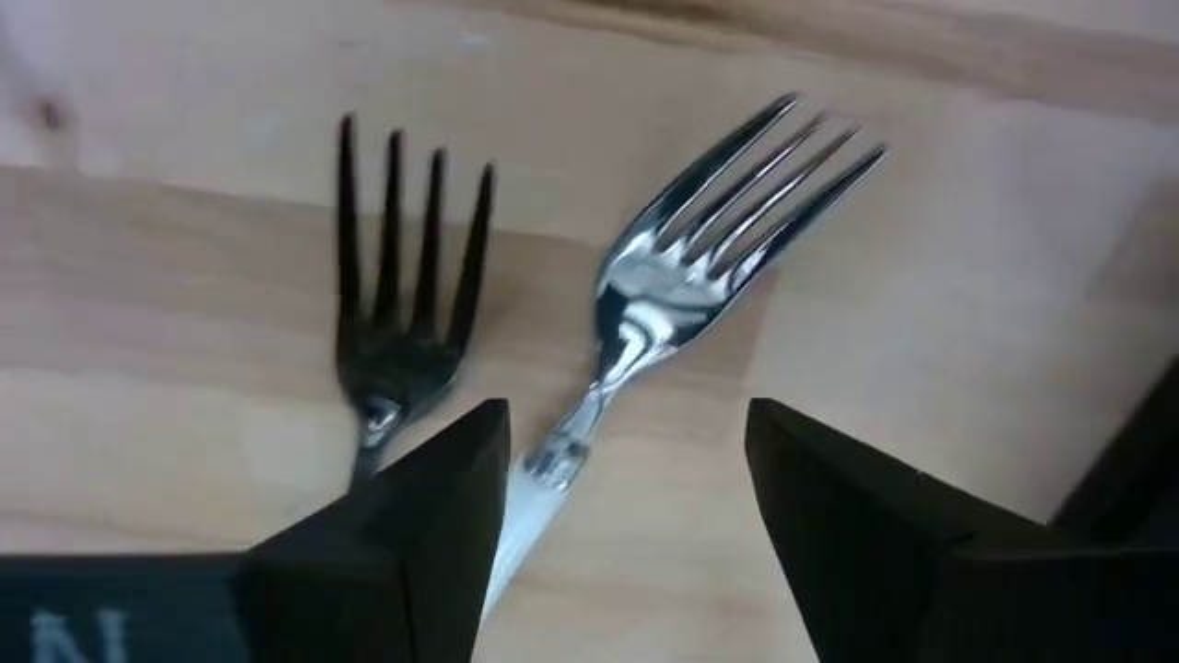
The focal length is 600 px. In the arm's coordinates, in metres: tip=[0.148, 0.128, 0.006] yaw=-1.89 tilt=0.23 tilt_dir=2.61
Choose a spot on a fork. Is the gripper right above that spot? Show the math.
Fork: pixel (677, 273)
Where the gripper would land: (641, 385)
Offset right in the picture ≈ 0.005 m
Offset up in the picture ≈ 0.026 m
Picture right, in the arm's axes = (cos(yaw), sin(yaw)) = (cos(-1.89), sin(-1.89)) = (-0.314, -0.949)
Picture up, in the arm's axes = (-sin(yaw), cos(yaw)) = (0.949, -0.314)
Move = offset right · picture right + offset up · picture up = 0.005 · (-0.314, -0.949) + 0.026 · (0.949, -0.314) = (0.023, -0.013) m
Goal = tip + move = (0.148, 0.128) + (0.023, -0.013) = (0.171, 0.115) m
Length of the move = √(0.023² + (-0.013)²) = 0.026 m
Lined up (within 0.02 m)? 0.026 ≥ 0.02, so no
